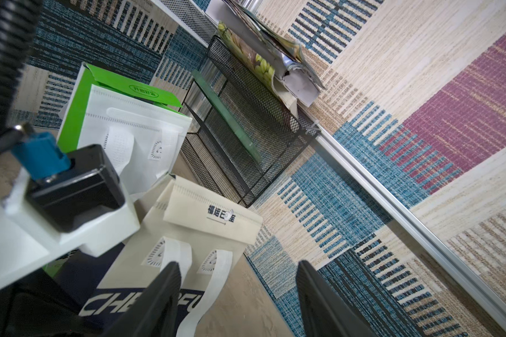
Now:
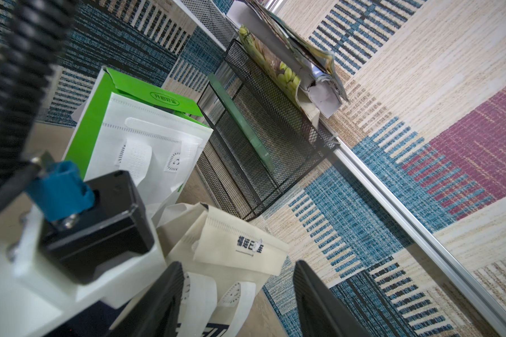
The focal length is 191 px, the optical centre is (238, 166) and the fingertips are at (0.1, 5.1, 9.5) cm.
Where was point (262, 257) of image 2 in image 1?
[235, 227]
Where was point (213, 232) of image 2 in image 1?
[181, 198]
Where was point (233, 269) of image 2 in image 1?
[207, 236]
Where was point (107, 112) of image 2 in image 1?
[89, 103]
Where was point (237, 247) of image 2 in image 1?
[208, 215]
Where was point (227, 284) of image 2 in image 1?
[205, 252]
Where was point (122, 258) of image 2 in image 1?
[97, 212]
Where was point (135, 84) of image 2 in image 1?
[114, 77]
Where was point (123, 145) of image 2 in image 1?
[106, 134]
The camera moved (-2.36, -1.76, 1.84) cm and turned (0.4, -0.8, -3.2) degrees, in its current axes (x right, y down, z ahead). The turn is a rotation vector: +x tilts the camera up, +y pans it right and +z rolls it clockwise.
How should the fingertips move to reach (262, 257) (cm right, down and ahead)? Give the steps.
Match in image 1: (235, 227)
Lens distortion: small
Corrected for the turn = (235, 227) rotated by (-0.4, 0.8, 3.2) degrees = (234, 228)
Disparity in y = 228 - 257 = -29 px
Pixels from centre = 228 - 166 = 62 px
Depth = (focal length * move down - pixels from centre * move ahead) / disparity = (191 * (-1.76) - 62 * 1.84) / (-29) = (-336.16 - 114.08) / (-29) = -450.24 / (-29) = 15.5 cm
Right of the camera ≈ 2.0 cm
Down from the camera ≈ 7.0 cm
From the fingertips = (right, down, depth) - fingertips = (2.0, 7.0, 15.5) - (0.1, 5.1, 9.5) = (1.9, 1.9, 6.0) cm
Between the fingers? no
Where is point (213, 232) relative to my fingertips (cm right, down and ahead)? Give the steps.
Match in image 1: (181, 198)
Lens distortion: small
Corrected for the turn = (181, 198) rotated by (-0.4, 0.8, 3.2) degrees = (182, 196)
Disparity in y = 196 - 232 = -36 px
Pixels from centre = 196 - 166 = 30 px
Depth = (focal length * move down - pixels from centre * move ahead) / disparity = (191 * (-1.76) - 30 * 1.84) / (-36) = (-336.16 - 55.2) / (-36) = -391.36 / (-36) = 10.9 cm
Right of the camera ≈ -1.4 cm
Down from the camera ≈ 3.5 cm
From the fingertips = (right, down, depth) - fingertips = (-1.4, 3.5, 10.9) - (0.1, 5.1, 9.5) = (-1.5, -1.6, 1.4) cm
Between the fingers? no
